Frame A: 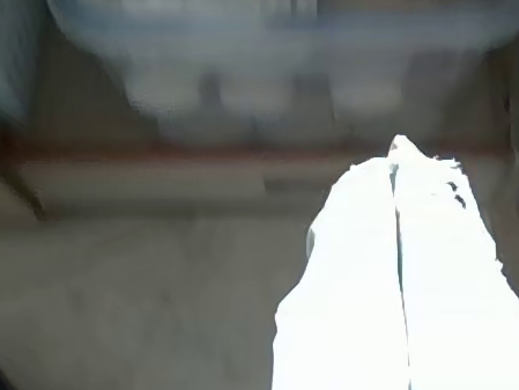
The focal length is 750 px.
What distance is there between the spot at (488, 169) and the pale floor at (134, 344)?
~35.4 cm
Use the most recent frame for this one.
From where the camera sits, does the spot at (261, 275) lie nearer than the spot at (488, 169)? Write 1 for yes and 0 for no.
0
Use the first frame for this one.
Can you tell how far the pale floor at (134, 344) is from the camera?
The camera is 69.3 cm from the pale floor at (134, 344).
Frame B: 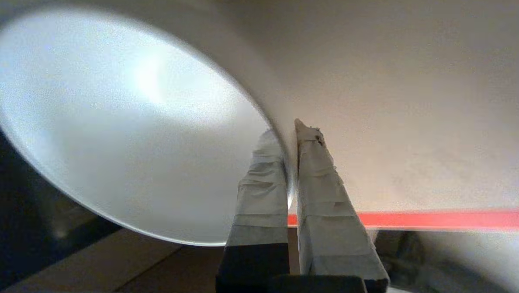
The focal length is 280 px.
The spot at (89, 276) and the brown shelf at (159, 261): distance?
It comes to 13.3 cm.
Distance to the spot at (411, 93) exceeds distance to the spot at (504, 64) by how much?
2.5 cm farther.
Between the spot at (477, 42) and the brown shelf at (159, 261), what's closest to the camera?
The closer one is the spot at (477, 42).
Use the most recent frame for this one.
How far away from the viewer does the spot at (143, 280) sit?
The depth is 58.5 cm.
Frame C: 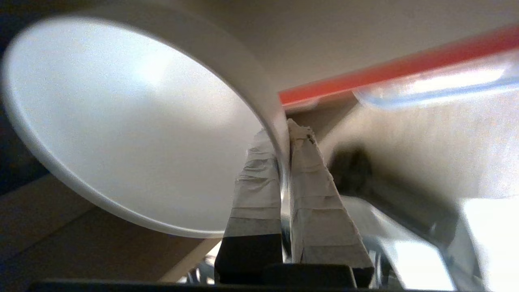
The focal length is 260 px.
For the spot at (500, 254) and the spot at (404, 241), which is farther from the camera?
The spot at (500, 254) is further.
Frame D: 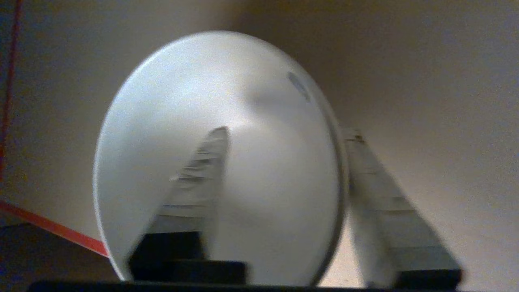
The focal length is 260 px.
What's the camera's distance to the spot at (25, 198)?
About 25.4 cm from the camera.
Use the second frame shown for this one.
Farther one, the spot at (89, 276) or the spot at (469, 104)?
The spot at (89, 276) is farther.
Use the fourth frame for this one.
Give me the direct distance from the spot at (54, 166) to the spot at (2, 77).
About 13.9 cm.
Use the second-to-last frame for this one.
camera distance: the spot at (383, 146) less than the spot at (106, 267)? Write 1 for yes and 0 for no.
0
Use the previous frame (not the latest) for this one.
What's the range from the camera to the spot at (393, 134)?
Looks like 64.1 cm.
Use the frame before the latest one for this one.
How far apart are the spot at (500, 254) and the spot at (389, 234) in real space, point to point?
Close to 32.6 cm.
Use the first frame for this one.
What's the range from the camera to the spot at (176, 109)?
I'd say 58.8 cm.
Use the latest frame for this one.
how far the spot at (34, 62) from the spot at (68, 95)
Approximately 7.1 cm.
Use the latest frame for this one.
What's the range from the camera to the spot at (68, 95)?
Close to 23.3 cm.
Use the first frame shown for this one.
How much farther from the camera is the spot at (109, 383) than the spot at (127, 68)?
Around 14.7 cm, I think.
